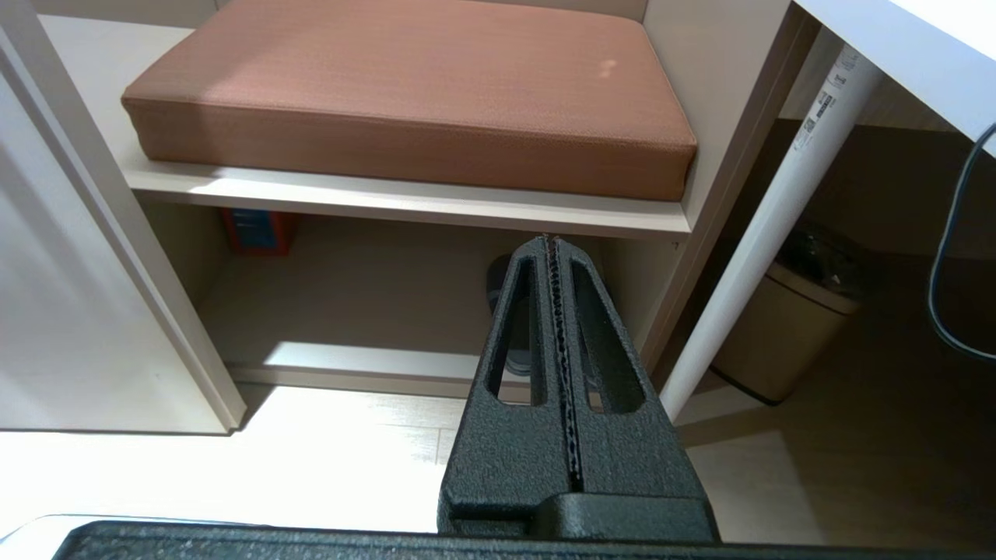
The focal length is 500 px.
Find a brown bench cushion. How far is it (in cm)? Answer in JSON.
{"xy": [510, 96], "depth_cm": 63.0}
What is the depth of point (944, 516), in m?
0.839
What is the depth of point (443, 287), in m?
1.002
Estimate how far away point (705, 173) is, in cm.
58.8
